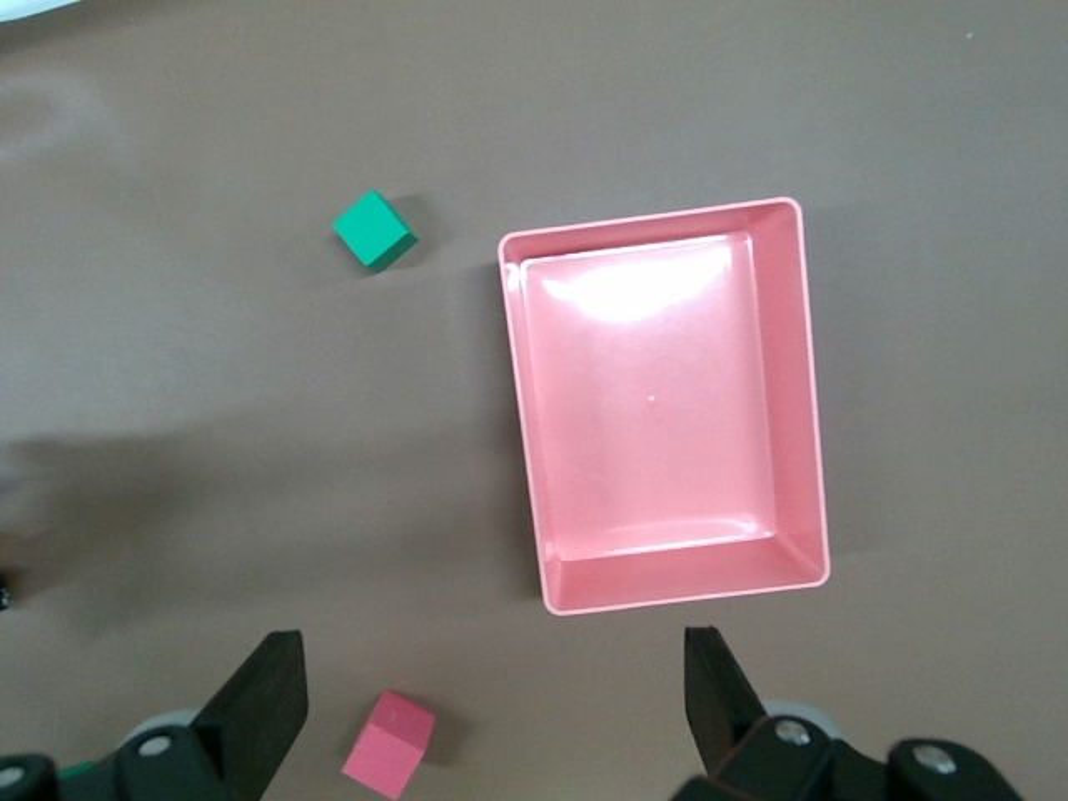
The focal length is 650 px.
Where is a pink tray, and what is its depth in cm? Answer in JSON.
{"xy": [658, 329], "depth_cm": 61.5}
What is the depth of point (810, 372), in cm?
52.5
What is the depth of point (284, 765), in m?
0.685
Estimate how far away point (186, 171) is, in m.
0.613
